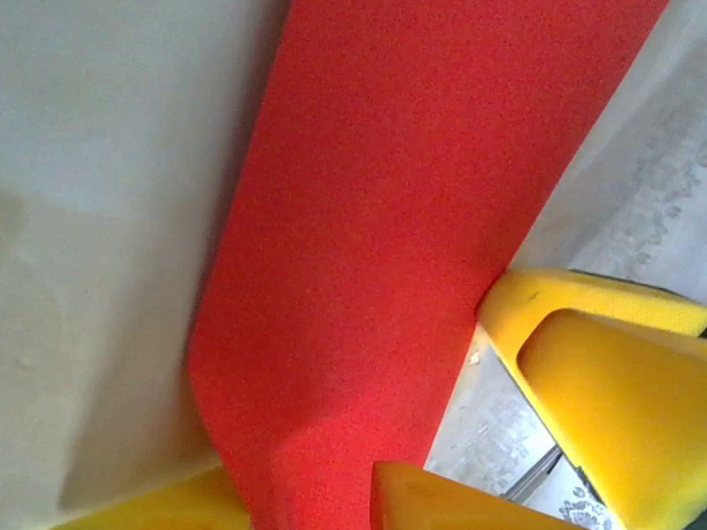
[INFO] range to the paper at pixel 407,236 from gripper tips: 4.7 cm
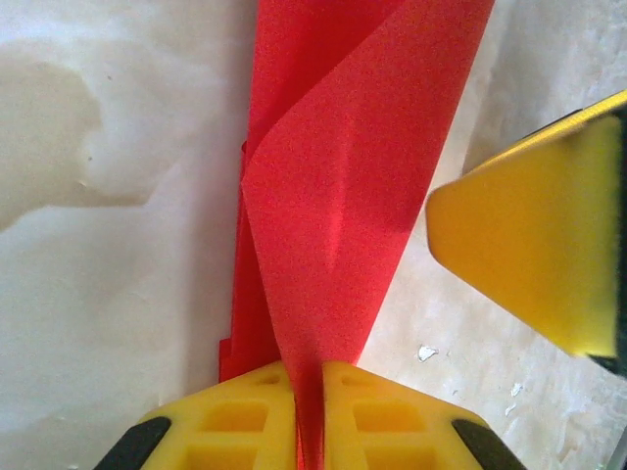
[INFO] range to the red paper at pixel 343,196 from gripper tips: 4.6 cm
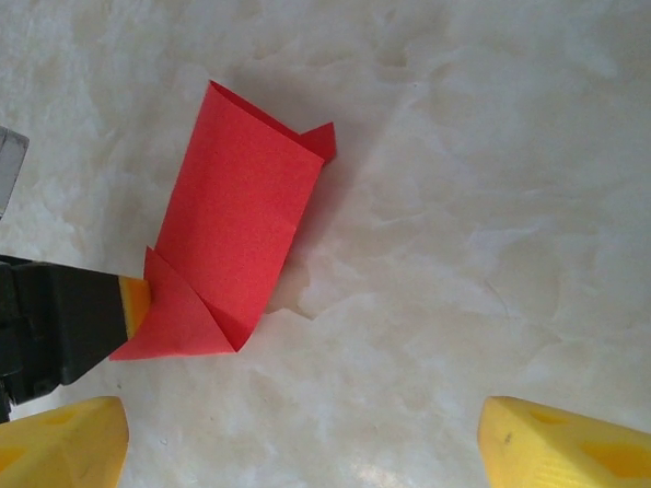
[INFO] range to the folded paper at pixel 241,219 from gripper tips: 12.2 cm
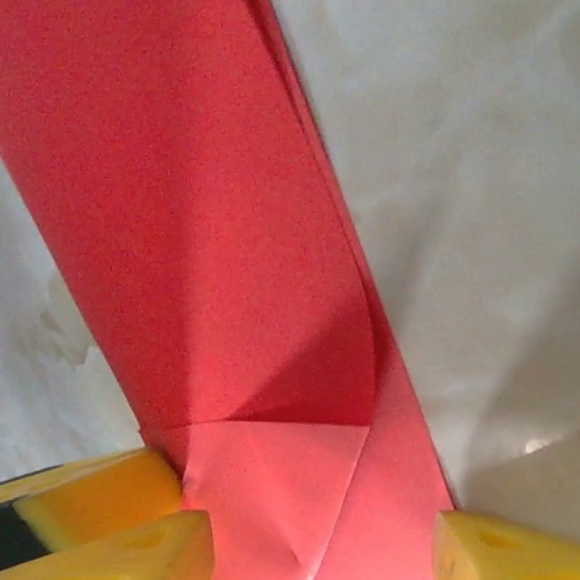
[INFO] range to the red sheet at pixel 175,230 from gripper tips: 6.5 cm
